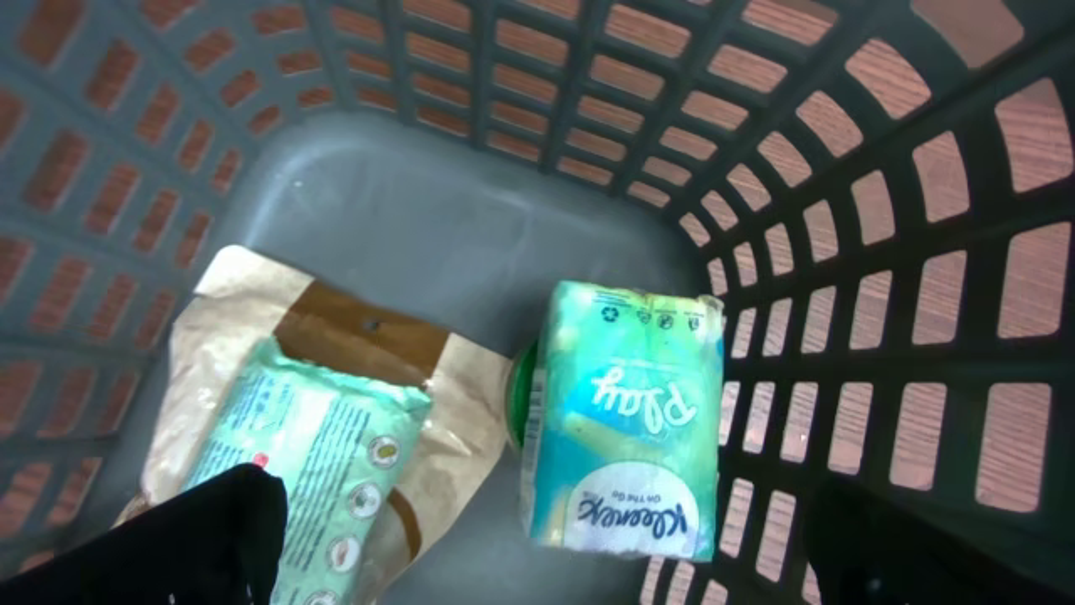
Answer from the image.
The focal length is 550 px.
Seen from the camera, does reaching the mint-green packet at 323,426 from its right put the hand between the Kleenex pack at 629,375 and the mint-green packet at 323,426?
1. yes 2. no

1

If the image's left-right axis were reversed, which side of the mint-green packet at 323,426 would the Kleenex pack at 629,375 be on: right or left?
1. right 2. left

2

